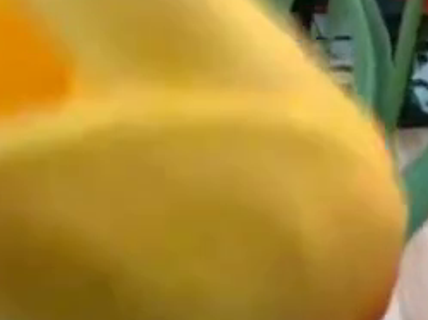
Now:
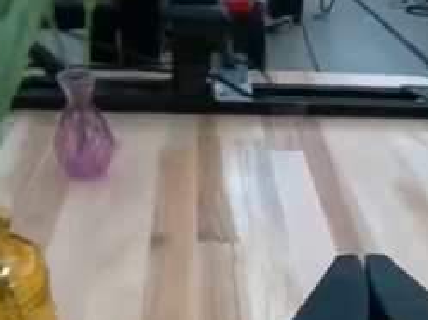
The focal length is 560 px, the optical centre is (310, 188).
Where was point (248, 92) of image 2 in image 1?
out of view
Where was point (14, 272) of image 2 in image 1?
out of view
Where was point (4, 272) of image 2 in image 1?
out of view
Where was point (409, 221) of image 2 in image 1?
out of view
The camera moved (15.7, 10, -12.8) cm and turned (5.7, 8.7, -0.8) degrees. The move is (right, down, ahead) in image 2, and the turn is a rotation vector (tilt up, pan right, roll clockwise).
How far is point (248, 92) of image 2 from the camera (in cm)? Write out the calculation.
Match in image 1: out of view, so can't triangulate
Depth by eye ≈ 79.3 cm
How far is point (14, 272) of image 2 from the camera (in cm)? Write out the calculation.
Match in image 1: out of view, so can't triangulate
Depth by eye ≈ 32.7 cm
